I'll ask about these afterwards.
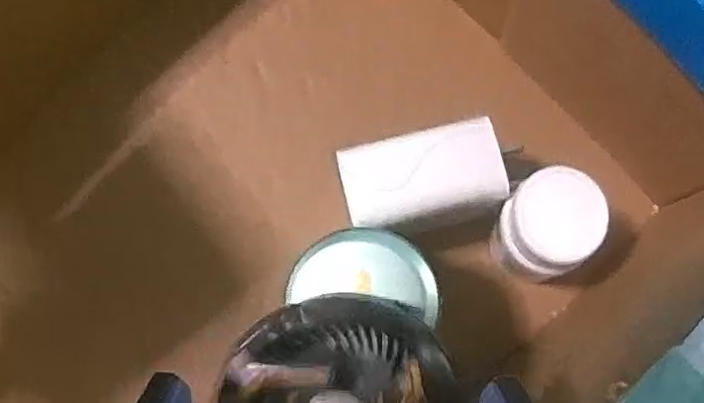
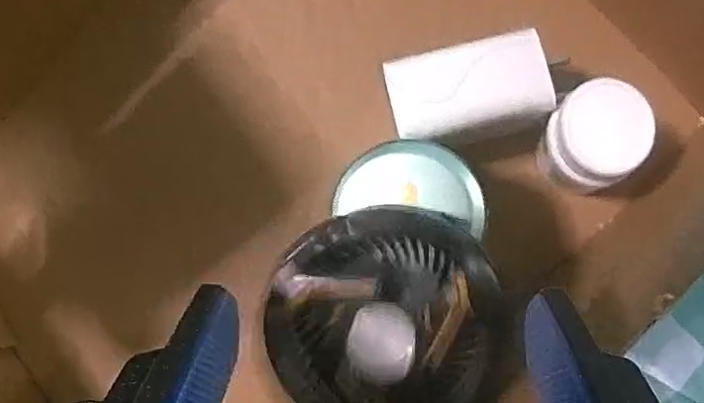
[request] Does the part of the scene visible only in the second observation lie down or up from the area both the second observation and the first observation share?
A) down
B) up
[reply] A) down
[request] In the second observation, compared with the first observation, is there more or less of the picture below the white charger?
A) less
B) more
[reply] B) more
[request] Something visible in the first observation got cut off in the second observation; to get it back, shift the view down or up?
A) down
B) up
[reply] B) up
